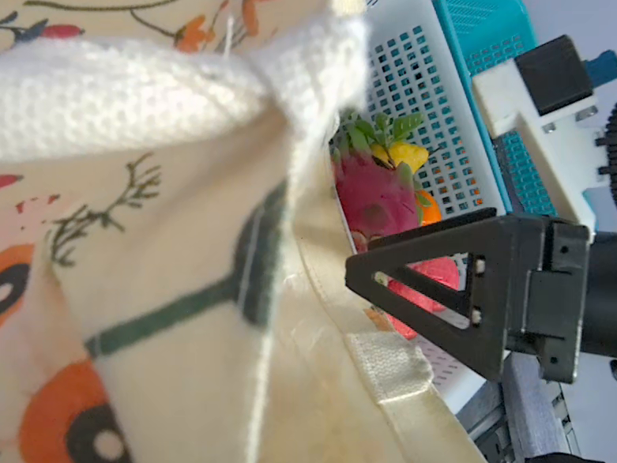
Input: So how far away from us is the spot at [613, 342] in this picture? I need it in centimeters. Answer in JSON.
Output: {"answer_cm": 27.8}
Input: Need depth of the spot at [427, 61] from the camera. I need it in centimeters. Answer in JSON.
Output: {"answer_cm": 57.9}
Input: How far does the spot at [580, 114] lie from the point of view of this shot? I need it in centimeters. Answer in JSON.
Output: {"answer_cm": 27.1}
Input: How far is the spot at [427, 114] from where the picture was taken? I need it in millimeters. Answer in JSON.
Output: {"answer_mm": 588}
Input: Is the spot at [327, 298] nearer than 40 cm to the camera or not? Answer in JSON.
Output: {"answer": true}
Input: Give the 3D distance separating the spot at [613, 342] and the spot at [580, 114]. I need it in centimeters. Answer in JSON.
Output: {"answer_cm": 9.8}
